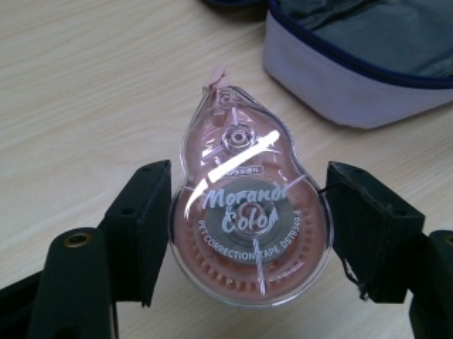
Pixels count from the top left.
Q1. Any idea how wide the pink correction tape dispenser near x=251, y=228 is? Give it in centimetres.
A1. 4.0

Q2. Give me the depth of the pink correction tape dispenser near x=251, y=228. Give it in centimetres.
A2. 7.5

